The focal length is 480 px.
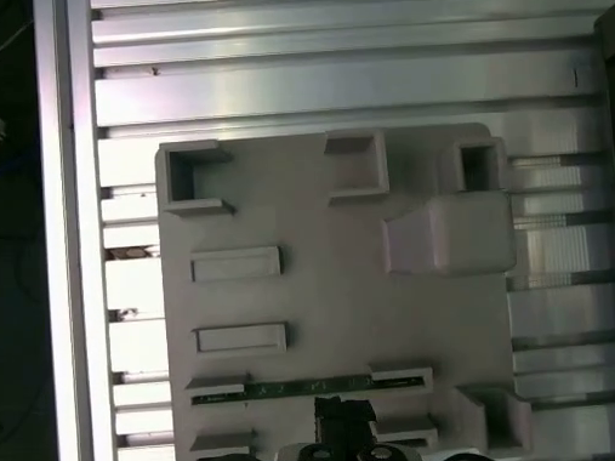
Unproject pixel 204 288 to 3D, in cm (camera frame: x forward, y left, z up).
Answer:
(30.2, 6.5, -3.6)

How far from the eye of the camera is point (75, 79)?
317 mm

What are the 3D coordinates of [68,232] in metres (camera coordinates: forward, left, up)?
(0.313, 0.155, -0.001)

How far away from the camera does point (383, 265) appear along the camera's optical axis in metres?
0.30

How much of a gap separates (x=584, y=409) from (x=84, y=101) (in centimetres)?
38.5

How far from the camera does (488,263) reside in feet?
0.55

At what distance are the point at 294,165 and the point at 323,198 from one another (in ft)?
0.09

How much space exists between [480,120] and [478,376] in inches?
6.57

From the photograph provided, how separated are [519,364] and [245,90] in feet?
0.83

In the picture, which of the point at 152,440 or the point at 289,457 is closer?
the point at 289,457

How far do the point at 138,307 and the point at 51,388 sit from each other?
1.00 m

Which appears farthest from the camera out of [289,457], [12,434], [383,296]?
[12,434]

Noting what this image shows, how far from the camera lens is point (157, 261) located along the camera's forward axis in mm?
311

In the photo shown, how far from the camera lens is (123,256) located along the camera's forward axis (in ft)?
1.03

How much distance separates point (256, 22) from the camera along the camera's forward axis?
0.32 metres

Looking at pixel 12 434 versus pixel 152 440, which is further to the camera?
pixel 12 434

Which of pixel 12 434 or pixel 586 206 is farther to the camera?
pixel 12 434

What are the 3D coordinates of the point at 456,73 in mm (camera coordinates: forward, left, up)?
(320, -100, 105)

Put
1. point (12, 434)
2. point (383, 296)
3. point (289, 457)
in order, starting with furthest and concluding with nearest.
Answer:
point (12, 434), point (383, 296), point (289, 457)

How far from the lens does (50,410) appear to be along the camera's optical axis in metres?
1.11

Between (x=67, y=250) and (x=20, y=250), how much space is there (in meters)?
0.97

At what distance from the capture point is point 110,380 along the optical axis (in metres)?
0.31

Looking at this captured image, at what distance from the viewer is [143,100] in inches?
12.48
